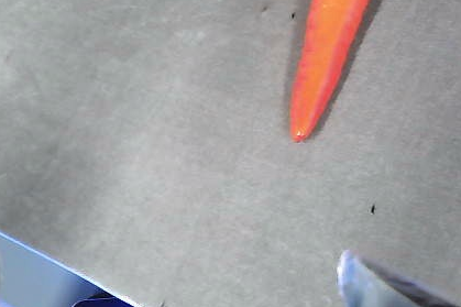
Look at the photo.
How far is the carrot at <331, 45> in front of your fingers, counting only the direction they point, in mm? 242mm
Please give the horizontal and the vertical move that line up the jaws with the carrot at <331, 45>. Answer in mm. right by 112mm, up by 27mm
